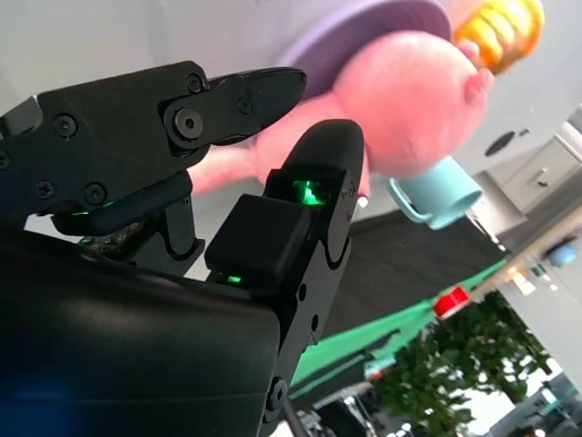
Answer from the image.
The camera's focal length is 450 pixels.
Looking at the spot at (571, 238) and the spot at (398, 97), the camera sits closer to the spot at (398, 97).
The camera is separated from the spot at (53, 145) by 7.4 centimetres.
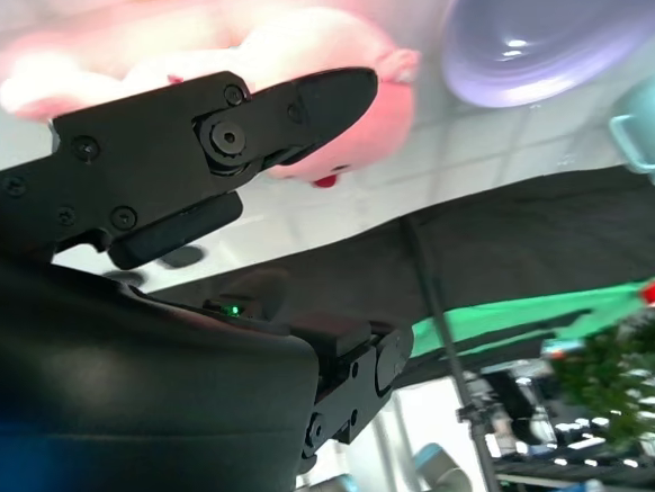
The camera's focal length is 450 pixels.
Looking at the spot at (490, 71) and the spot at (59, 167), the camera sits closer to the spot at (59, 167).
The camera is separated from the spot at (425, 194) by 55.6 centimetres.
